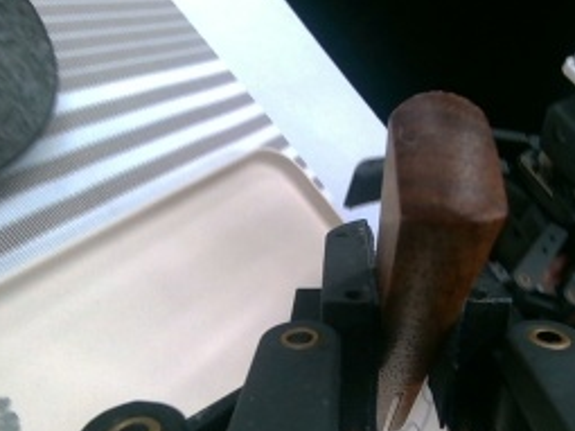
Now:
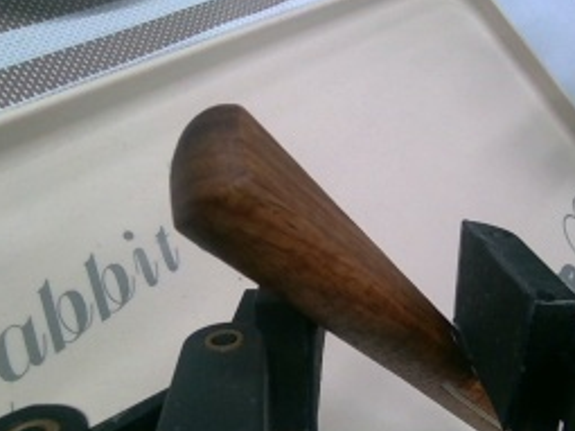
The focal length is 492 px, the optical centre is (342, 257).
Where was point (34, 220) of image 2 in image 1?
out of view
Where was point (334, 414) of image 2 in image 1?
out of view
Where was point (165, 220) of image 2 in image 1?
out of view
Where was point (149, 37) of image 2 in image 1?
out of view
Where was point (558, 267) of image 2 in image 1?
hidden
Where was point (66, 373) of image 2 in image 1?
out of view
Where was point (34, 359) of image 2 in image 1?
out of view
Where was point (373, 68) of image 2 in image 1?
[189, 250]
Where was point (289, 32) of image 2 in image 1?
[111, 233]
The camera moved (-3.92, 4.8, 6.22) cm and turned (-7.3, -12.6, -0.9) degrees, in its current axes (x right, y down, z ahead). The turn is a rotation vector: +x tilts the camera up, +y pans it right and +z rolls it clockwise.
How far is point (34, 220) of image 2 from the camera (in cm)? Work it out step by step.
Match in image 1: out of view, so can't triangulate
Depth ≈ 13.2 cm
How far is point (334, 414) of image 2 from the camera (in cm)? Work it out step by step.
Match in image 1: out of view, so can't triangulate
Depth ≈ 15.8 cm
